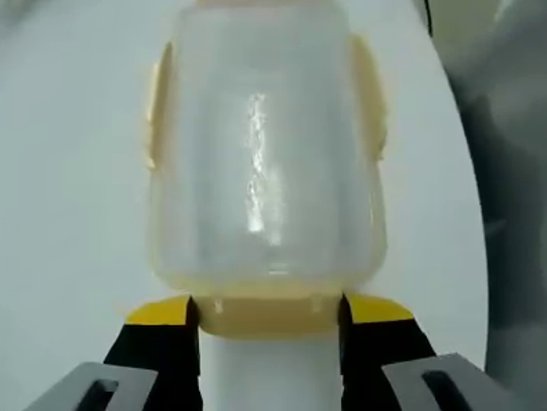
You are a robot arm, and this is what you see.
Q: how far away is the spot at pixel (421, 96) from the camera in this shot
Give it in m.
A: About 0.231 metres.
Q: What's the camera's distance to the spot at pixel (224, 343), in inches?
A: About 7.8 inches.
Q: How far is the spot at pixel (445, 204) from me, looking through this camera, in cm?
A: About 21.1 centimetres.
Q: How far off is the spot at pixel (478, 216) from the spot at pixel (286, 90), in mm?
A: About 193 millimetres.
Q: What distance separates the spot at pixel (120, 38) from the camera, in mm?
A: About 259 millimetres.
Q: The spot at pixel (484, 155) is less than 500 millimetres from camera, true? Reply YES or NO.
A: YES.
